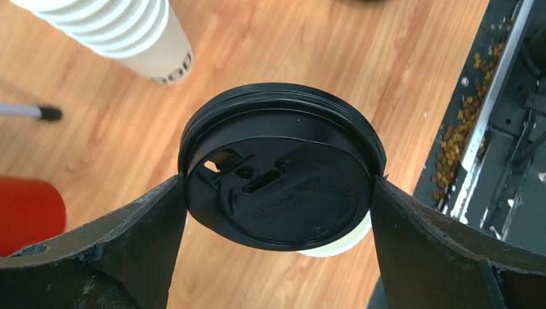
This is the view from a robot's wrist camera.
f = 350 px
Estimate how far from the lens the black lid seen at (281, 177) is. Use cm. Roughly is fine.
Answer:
It's roughly 13 centimeters from the lens.
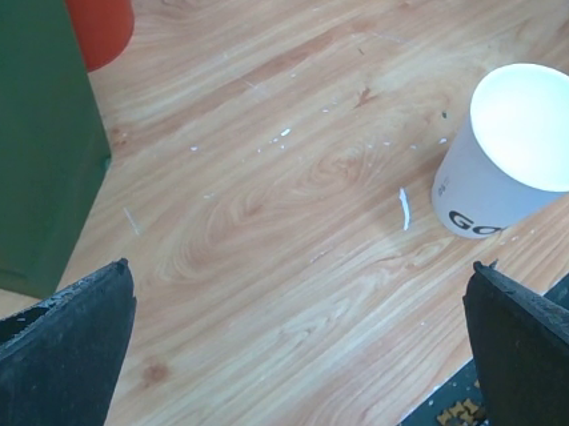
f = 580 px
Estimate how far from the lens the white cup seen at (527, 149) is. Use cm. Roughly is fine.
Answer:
It's roughly 34 centimeters from the lens.
